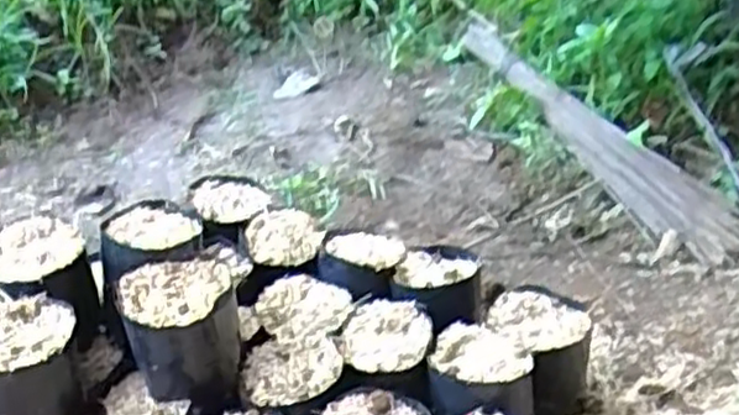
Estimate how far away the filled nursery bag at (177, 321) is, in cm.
72.6
